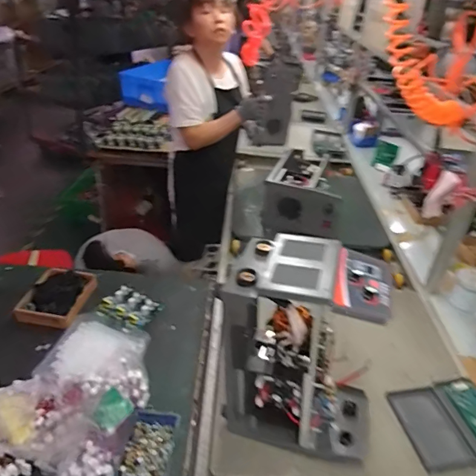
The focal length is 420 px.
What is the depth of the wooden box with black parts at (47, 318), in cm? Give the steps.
Endpoints: (13, 314), (95, 276)
Physical size ~ 24.1 cm
Size in the image = sqrt((95 - 13)**2 + (314 - 276)**2) = 90 px
Depth = focal length * physical size / size in the image = 420 * 24.1 / 90 = 112.5 cm
